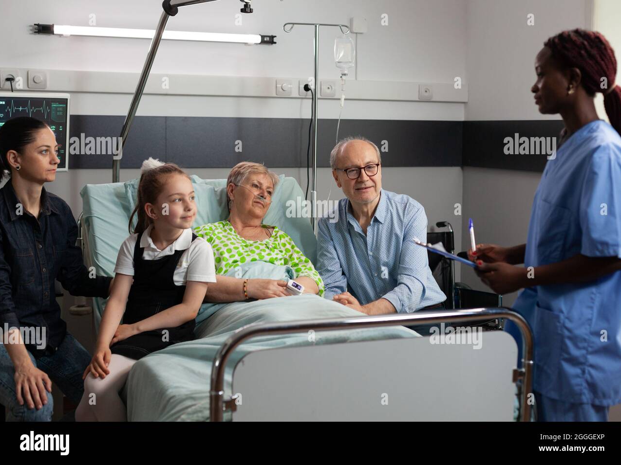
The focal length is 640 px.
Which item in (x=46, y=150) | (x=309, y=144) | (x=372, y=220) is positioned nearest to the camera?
(x=46, y=150)

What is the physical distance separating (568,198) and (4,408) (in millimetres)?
2201

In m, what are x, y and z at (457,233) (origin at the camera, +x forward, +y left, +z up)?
(4.50, -1.03, -0.01)

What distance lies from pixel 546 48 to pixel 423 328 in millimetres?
1256

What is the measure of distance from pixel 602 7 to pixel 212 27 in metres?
2.12

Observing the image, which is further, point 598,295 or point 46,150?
point 46,150

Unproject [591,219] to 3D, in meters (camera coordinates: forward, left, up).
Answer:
(1.45, -0.63, 0.03)

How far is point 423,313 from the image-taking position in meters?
1.55

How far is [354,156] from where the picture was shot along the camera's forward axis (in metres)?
2.66

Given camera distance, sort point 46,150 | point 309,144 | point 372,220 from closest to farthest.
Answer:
point 46,150 → point 372,220 → point 309,144

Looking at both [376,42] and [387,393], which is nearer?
[387,393]

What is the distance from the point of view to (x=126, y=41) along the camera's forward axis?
3681 mm

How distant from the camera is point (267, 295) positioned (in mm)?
2432

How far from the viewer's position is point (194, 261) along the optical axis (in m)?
2.26

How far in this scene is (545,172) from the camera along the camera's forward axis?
5.52 feet

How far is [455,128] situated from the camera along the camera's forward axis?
439 cm

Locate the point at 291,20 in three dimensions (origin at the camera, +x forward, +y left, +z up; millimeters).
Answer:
(3953, 114, 1302)

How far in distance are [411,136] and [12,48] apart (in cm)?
244

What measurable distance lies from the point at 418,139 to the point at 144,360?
284cm

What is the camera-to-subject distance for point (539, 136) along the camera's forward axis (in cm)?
359

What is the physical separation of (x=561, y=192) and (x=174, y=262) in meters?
1.31

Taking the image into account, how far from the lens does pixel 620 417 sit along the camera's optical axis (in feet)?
9.22
